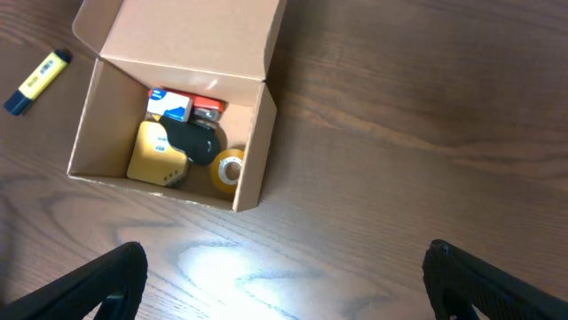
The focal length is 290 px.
Q1. The yellow roll within 11 centimeters of the fingers' ends?
A1. Nope.

